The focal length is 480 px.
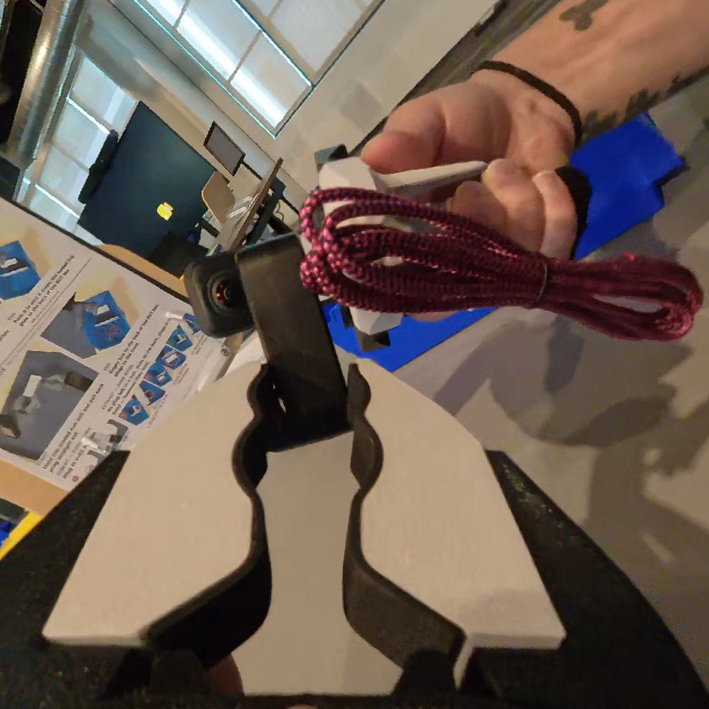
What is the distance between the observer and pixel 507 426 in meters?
0.350

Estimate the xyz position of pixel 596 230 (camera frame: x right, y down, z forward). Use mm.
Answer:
(175, -88, 389)

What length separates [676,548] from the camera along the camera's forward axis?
0.229 m

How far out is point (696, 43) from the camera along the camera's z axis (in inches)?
10.46

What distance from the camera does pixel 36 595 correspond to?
59mm

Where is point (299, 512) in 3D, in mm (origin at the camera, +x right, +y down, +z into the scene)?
(-59, 165, 474)

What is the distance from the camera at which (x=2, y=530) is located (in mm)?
2951

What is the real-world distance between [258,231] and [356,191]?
307.4 cm

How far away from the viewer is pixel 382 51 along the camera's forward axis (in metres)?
4.914

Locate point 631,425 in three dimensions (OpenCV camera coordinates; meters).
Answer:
(0.154, 0.043, 0.286)

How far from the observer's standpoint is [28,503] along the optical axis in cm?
45.8

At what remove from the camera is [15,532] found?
5.069 feet

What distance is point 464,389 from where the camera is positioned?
0.410 m
